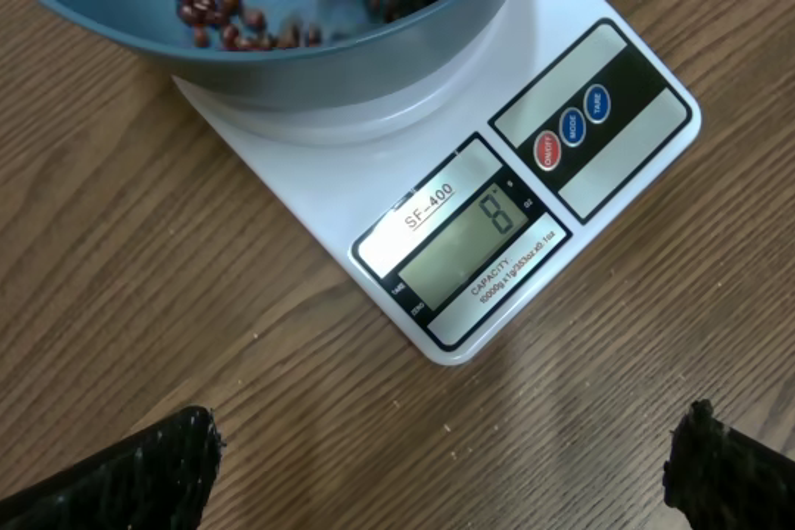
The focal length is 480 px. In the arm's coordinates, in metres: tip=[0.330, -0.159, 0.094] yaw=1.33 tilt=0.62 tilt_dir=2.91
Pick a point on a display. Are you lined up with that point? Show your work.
Display: at (490, 220)
Where the gripper would land if it went straight down: (452, 389)
Offset right in the image: about 0.014 m
Offset up in the image: about 0.065 m
Image right, in the arm's axes = (cos(yaw), sin(yaw)) = (cos(1.33), sin(1.33)) = (0.238, 0.971)
Image up, in the arm's axes = (-sin(yaw), cos(yaw)) = (-0.971, 0.238)
Move = offset right * image right + offset up * image up = 0.014 * (0.238, 0.971) + 0.065 * (-0.971, 0.238) = (-0.060, 0.029) m
Target = tip + move = (0.330, -0.159) + (-0.060, 0.029) = (0.270, -0.130) m
Distance to move = sqrt((-0.060)^2 + 0.029^2) = 0.067 m
Lined up (within 0.02 m)? 0.067 >= 0.02, so no
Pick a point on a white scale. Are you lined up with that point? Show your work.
White scale: at (458, 181)
Where the gripper would land if it went straight down: (452, 389)
Offset right in the image: about 0.002 m
Offset up in the image: about 0.080 m
Image right, in the arm's axes = (cos(yaw), sin(yaw)) = (cos(1.33), sin(1.33)) = (0.238, 0.971)
Image up, in the arm's axes = (-sin(yaw), cos(yaw)) = (-0.971, 0.238)
Move = offset right * image right + offset up * image up = 0.002 * (0.238, 0.971) + 0.080 * (-0.971, 0.238) = (-0.077, 0.021) m
Target = tip + move = (0.330, -0.159) + (-0.077, 0.021) = (0.253, -0.138) m
Distance to move = sqrt((-0.077)^2 + 0.021^2) = 0.080 m
Lined up (within 0.02 m)? 0.080 >= 0.02, so no
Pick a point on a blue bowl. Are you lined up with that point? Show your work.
Blue bowl: at (348, 72)
Where the gripper would land if it went straight down: (452, 389)
Offset right in the image: about -0.028 m
Offset up in the image: about 0.087 m
Image right, in the arm's axes = (cos(yaw), sin(yaw)) = (cos(1.33), sin(1.33)) = (0.238, 0.971)
Image up, in the arm's axes = (-sin(yaw), cos(yaw)) = (-0.971, 0.238)
Move = offset right * image right + offset up * image up = -0.028 * (0.238, 0.971) + 0.087 * (-0.971, 0.238) = (-0.091, -0.006) m
Target = tip + move = (0.330, -0.159) + (-0.091, -0.006) = (0.239, -0.165) m
Distance to move = sqrt((-0.091)^2 + (-0.006)^2) = 0.091 m
Lined up (within 0.02 m)? 0.091 >= 0.02, so no
